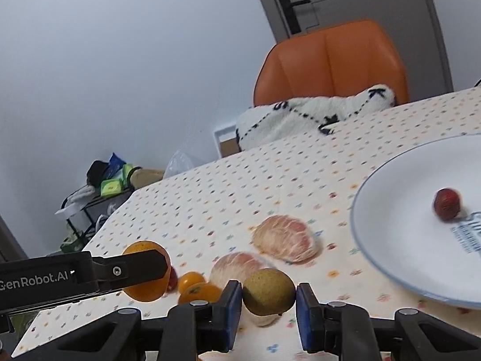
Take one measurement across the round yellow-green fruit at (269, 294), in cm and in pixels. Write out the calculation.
Physical size ≈ 1.9 cm
Edges: (269, 268), (269, 315)
Size in the image = 315 − 268 = 47 px
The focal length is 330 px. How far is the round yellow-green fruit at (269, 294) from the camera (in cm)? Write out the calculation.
Depth = focal length × physical size / size in the image = 330 × 1.9 / 47 = 13.3 cm
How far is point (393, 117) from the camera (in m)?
0.491
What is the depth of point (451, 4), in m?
1.189
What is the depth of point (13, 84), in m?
1.657
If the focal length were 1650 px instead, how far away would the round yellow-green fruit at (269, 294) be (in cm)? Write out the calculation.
Depth = focal length × physical size / size in the image = 1650 × 1.9 / 47 = 66.7 cm
